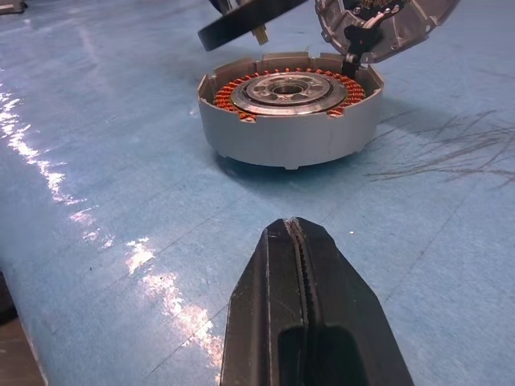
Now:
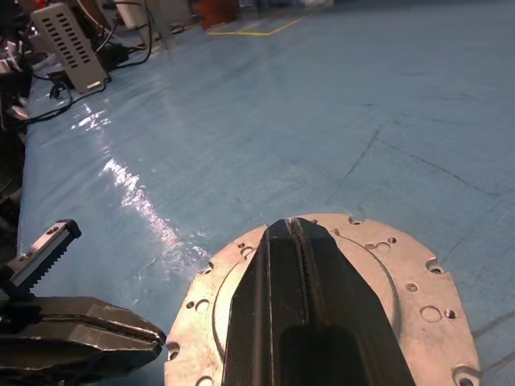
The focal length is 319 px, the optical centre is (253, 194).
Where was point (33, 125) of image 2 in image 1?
out of view
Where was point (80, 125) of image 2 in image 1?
out of view
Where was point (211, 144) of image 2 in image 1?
[162, 54]
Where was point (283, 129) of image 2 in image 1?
[230, 46]
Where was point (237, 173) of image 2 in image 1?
[192, 69]
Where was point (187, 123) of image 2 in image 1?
[133, 41]
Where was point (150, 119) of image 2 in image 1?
[90, 37]
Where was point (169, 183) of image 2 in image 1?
[124, 76]
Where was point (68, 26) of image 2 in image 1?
out of view
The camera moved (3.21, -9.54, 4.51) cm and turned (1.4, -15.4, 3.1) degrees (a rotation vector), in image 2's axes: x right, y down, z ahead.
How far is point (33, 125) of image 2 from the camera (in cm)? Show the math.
In image 1: out of view, so can't triangulate
Depth ~ 66.8 cm
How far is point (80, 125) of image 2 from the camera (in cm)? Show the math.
In image 1: out of view, so can't triangulate
Depth ~ 54.4 cm
